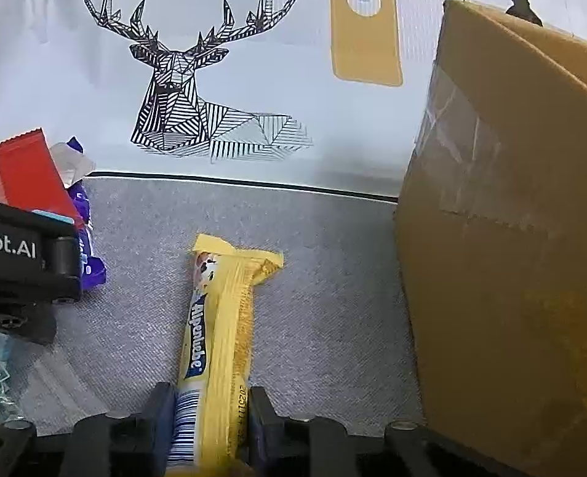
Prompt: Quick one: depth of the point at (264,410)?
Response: Around 11.0 centimeters.

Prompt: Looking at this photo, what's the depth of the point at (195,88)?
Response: Approximately 34.6 centimeters.

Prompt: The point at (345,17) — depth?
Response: Roughly 37.9 centimeters from the viewpoint.

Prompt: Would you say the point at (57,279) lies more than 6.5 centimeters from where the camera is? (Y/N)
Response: Y.

